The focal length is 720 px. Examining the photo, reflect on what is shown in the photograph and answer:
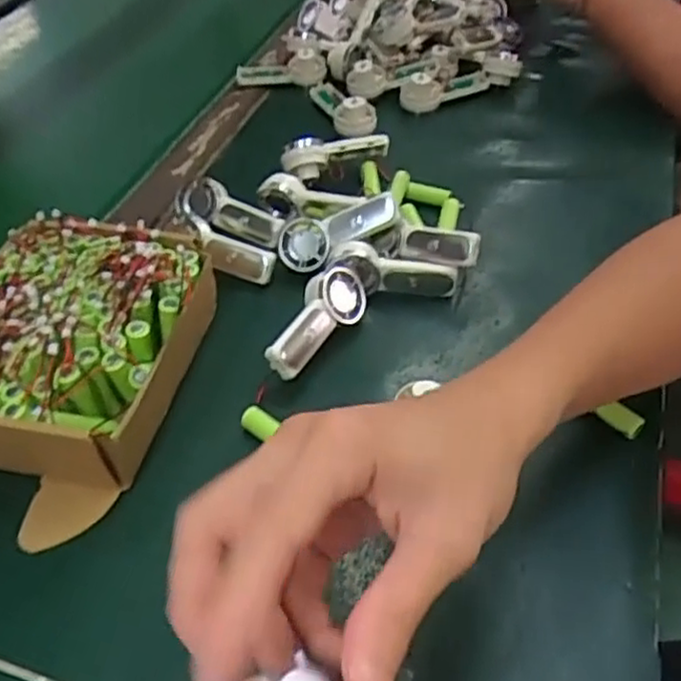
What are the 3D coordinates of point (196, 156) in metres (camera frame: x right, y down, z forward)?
(-0.133, -0.170, 0.660)

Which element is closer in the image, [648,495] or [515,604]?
[515,604]

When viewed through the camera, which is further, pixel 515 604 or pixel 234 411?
pixel 234 411

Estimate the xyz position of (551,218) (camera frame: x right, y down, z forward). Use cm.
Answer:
(17.4, -10.1, 59.0)

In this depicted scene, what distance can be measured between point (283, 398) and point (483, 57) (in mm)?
455

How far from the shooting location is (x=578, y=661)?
35.4 centimetres

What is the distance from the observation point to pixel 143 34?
1390 millimetres

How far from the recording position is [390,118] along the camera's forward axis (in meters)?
0.679

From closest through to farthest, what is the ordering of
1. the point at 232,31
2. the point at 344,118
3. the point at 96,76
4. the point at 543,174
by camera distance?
the point at 543,174 < the point at 344,118 < the point at 232,31 < the point at 96,76

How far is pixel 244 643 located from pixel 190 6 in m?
1.272

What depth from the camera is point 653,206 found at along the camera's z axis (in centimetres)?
61.6

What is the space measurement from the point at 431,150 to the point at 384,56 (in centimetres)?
16.3

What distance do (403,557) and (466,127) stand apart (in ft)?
1.730

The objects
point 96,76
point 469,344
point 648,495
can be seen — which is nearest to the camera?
point 648,495

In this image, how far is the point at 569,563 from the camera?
1.289 ft

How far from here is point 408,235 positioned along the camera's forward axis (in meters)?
0.526

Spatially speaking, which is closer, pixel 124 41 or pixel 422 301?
pixel 422 301

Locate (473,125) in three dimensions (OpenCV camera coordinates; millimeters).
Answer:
(126, -204, 679)

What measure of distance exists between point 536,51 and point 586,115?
11.5cm

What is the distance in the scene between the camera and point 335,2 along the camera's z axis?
81.1 cm

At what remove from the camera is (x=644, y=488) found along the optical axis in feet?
1.374

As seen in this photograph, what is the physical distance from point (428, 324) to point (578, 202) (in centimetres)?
20.0

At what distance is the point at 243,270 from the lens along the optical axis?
53.5 centimetres
